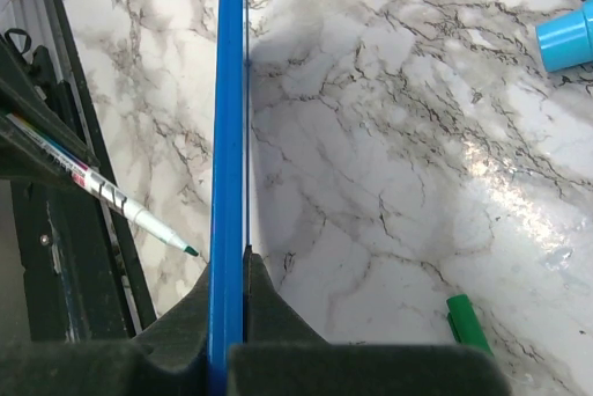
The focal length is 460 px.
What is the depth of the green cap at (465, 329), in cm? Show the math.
True size ≈ 1.5 cm
Edges: (453, 335), (479, 323)
Size in the image = √((479 − 453)² + (335 − 323)²) = 29 px
Depth = focal length × true size ÷ size in the image = 460 × 1.5 ÷ 29 = 23.8 cm
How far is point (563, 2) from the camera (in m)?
0.25
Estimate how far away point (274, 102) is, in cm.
34.8
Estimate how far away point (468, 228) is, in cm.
24.5
